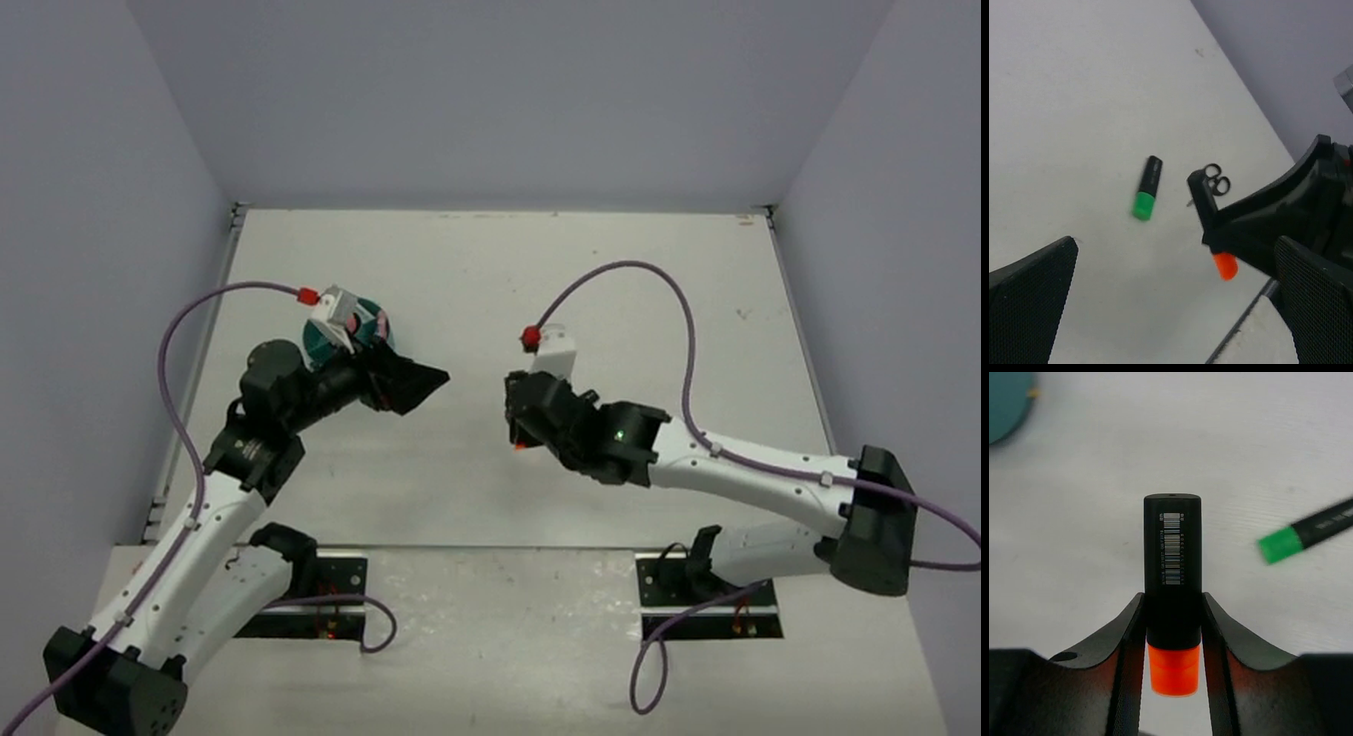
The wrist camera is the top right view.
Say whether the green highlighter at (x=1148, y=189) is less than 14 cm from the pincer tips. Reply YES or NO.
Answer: NO.
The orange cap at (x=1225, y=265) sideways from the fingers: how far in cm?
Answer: 4.1 cm to the right or so.
